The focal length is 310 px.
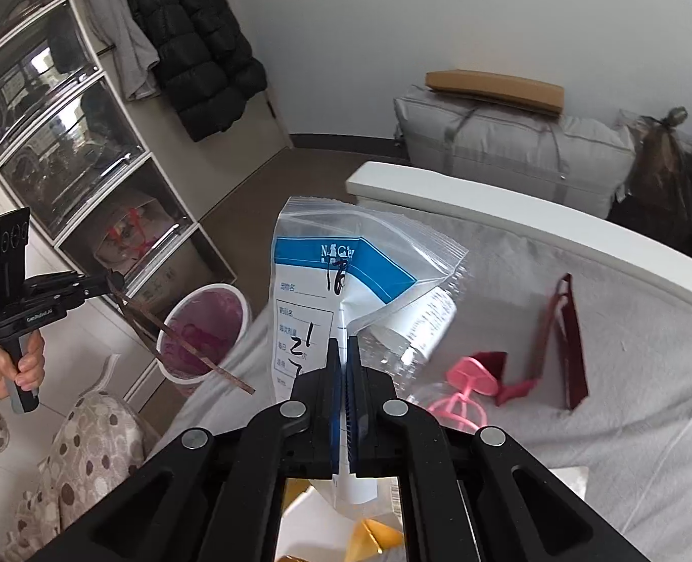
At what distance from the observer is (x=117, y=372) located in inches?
29.70

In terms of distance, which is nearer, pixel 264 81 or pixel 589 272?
pixel 589 272

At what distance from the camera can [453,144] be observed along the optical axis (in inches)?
29.25

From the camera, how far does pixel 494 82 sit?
601mm

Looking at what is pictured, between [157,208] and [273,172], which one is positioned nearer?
[157,208]

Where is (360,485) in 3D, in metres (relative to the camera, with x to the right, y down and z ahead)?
(0.007, 0.087, 0.111)

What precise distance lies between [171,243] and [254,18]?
1.157 m

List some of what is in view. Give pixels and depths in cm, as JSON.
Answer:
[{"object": "zip bag", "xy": [346, 279], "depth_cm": 12.6}]

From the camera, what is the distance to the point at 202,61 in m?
0.879

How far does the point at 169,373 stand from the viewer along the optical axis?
579 millimetres

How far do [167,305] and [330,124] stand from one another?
1.127 meters

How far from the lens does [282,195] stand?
1.392 m

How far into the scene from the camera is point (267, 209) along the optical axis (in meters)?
1.356

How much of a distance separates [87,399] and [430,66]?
1323 millimetres

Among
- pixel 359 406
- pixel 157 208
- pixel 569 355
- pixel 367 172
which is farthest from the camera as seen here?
pixel 157 208

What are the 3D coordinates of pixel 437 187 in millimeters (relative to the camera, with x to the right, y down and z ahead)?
(130, -131, 412)

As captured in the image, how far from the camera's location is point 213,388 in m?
0.335

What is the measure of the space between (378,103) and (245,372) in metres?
1.220
